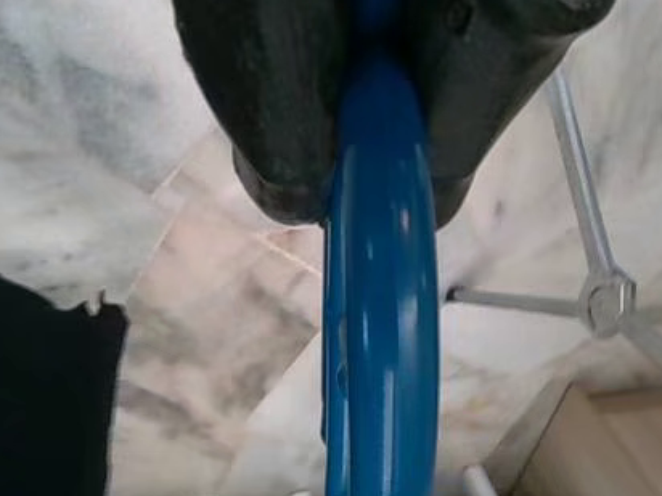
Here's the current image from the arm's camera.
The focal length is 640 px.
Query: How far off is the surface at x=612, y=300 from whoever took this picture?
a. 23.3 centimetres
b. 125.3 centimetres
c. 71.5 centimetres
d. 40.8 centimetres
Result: c
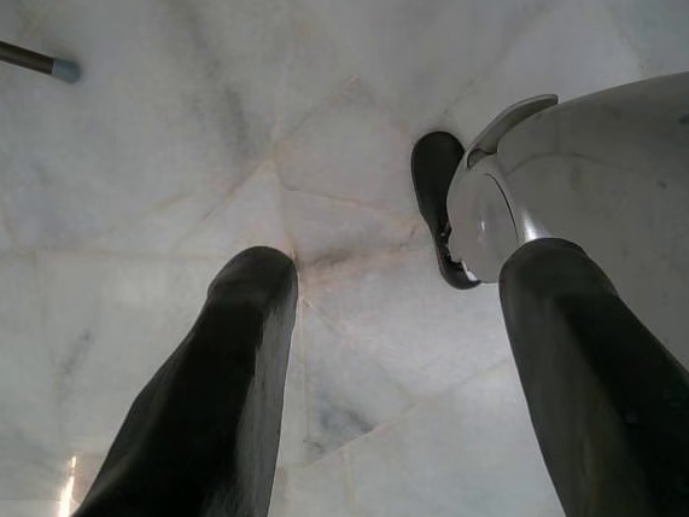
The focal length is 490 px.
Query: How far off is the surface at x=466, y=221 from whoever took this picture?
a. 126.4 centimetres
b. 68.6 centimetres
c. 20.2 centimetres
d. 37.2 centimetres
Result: d
